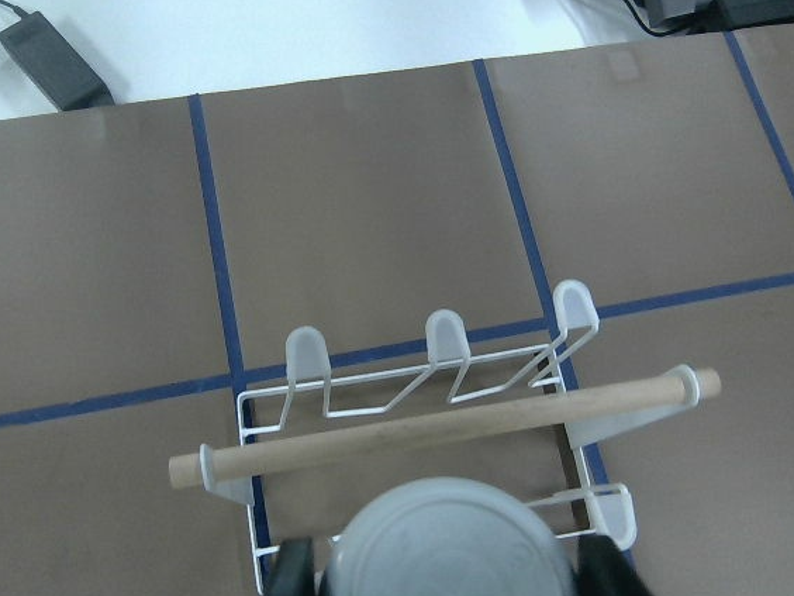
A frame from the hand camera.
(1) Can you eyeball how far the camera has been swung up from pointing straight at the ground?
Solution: about 21 deg
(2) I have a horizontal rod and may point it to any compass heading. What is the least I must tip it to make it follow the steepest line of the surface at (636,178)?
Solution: about 0 deg
